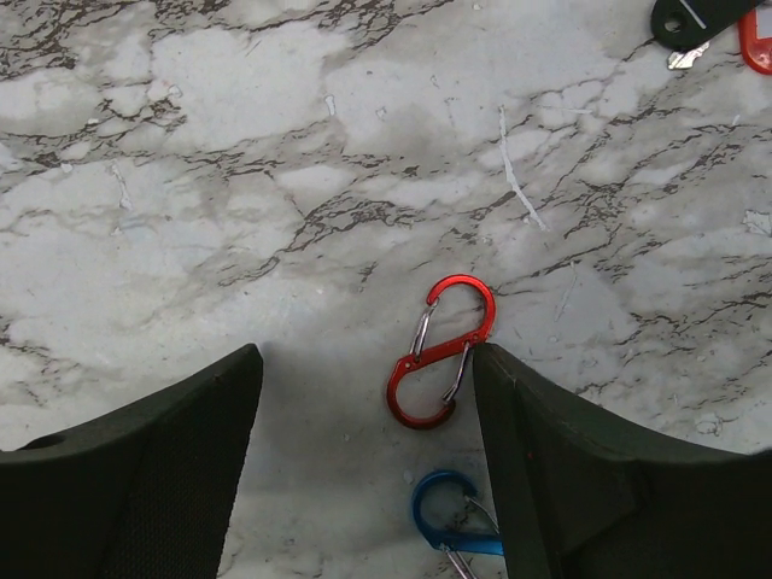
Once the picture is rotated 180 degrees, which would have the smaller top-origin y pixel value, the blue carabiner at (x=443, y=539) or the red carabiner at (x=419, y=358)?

the blue carabiner

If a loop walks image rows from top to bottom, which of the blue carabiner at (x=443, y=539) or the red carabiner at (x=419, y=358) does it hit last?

the blue carabiner

